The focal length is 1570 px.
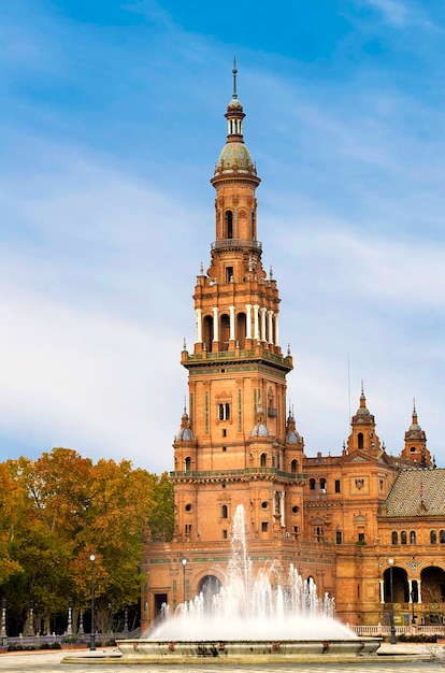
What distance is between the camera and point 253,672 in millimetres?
69688

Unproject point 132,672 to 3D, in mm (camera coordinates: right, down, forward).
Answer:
(-4114, 15396, 71812)

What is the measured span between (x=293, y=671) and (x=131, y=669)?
8.93m

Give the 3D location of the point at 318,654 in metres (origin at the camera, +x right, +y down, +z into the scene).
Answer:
(4.79, 15.81, 78.00)

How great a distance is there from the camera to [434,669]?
71.8 m

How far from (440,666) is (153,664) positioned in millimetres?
14343

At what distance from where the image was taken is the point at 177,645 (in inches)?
3118

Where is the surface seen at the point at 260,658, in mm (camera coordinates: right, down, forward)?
(1877, 15834, 77062)

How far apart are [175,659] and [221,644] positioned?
246cm

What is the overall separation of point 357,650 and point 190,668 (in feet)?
31.6

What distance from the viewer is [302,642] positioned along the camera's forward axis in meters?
78.2

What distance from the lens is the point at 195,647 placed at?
78.7m

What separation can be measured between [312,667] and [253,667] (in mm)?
2937

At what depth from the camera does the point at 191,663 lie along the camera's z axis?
77.5 metres

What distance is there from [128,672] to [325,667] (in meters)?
9.24

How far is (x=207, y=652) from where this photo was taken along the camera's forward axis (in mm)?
78062

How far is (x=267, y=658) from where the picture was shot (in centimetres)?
7706

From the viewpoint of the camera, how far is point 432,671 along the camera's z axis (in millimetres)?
69875
